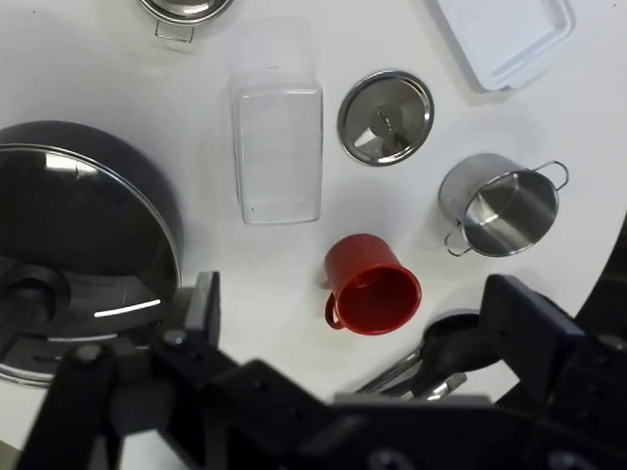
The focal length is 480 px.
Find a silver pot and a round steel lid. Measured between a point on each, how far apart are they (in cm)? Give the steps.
Silver pot: at (498, 196), depth ≈ 48.1 cm
Round steel lid: at (385, 119), depth ≈ 49.6 cm
Gap in the image plane ≈ 13.6 cm
Depth gap = 49.6 - 48.1 = 1.5 cm
Straight-line distance = sqrt(gap in the image plane^2 + depth gap^2) = sqrt(13.6^2 + 1.5^2) = 13.7 cm
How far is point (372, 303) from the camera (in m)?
0.562
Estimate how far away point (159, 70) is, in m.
0.462
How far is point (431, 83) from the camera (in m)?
0.481
